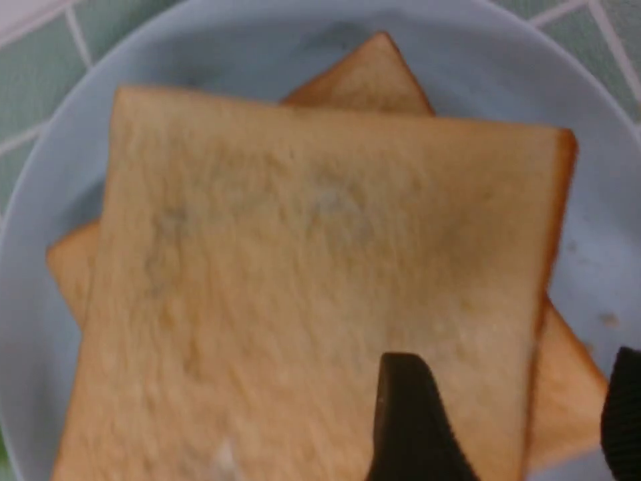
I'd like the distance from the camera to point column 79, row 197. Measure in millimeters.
175
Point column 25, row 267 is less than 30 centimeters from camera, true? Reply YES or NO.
YES
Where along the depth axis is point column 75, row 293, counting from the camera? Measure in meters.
0.159
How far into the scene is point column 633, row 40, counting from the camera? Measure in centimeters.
16.7
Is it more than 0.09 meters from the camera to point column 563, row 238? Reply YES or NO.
YES
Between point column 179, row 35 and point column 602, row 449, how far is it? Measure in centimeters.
14.4
